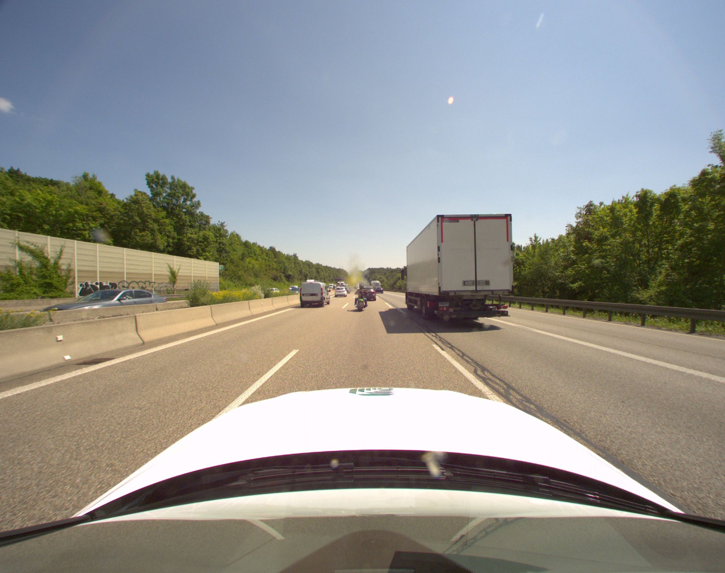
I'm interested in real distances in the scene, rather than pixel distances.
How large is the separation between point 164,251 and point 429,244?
4852 cm

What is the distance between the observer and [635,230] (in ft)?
59.6

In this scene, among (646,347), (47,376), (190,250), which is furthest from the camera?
(190,250)

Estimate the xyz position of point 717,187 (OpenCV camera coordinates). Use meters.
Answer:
(17.41, -4.76, 13.48)

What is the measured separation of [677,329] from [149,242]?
47.5 metres

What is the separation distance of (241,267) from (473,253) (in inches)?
2982

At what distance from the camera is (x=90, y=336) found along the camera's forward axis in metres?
6.14

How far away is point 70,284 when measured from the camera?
23.9 meters

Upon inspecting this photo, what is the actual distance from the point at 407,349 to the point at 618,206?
21701 mm

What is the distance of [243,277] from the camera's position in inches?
2854

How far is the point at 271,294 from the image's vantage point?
63.3ft

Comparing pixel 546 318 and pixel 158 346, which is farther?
pixel 546 318

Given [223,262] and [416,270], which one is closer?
[416,270]

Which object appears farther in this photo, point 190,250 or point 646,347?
point 190,250

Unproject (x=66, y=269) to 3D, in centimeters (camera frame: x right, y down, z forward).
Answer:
(-2621, -134, 2359)

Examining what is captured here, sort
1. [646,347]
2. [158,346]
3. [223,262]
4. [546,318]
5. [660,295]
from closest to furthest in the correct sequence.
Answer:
[646,347], [158,346], [546,318], [660,295], [223,262]

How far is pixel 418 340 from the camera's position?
744 centimetres

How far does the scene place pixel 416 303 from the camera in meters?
15.3

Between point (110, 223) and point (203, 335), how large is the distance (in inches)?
1485

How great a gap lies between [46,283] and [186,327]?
77.5 feet

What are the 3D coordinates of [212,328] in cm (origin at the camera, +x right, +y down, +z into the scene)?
(-594, 163, 1038)

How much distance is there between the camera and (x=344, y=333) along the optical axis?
28.9 feet

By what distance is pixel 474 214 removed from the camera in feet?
29.4
